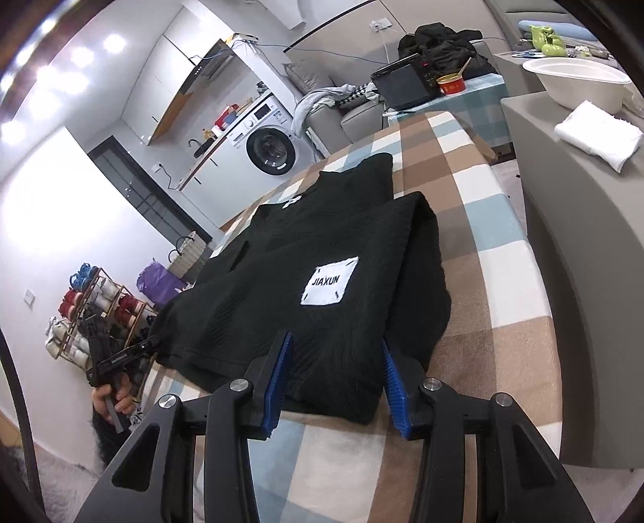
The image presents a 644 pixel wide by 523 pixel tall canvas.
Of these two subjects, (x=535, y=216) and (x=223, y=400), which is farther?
(x=535, y=216)

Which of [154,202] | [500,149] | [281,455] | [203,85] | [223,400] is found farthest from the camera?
[154,202]

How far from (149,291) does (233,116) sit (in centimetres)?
186.3

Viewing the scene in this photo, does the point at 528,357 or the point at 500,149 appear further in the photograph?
the point at 500,149

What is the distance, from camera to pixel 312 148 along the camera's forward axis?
200.2 centimetres

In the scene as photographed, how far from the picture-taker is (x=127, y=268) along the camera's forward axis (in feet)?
5.137

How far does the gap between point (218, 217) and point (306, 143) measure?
1814 millimetres

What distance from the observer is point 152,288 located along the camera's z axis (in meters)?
1.548

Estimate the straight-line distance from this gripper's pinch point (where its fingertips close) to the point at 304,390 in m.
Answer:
0.049

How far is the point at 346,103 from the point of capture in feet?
5.150

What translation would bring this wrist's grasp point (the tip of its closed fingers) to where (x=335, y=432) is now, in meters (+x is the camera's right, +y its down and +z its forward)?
(0.002, 0.069, 0.014)

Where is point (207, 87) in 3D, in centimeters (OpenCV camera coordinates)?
(-156.9, -242.8, 216.7)

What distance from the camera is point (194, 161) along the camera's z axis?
2974 mm

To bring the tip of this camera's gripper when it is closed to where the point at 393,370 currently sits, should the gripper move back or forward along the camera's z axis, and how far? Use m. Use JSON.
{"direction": "back", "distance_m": 0.041}

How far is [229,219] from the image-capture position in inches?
122.95

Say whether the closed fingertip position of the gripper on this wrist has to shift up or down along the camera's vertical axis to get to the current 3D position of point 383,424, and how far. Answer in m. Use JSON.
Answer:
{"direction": "down", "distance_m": 0.054}

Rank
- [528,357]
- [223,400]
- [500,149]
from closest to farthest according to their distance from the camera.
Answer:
[223,400]
[528,357]
[500,149]

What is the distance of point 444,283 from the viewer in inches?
6.58

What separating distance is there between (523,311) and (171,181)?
12.547ft

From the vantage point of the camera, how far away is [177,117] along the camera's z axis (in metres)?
2.498

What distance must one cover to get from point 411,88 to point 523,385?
1.141 m

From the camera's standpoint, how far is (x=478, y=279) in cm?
15.7

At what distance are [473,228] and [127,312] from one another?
207.6 centimetres

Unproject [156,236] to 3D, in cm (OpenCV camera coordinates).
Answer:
(-164.6, -38.8, 189.8)

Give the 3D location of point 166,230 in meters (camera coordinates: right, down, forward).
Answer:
(-2.179, -0.627, 2.736)

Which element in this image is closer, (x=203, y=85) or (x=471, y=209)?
(x=471, y=209)

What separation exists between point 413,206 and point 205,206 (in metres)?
3.494
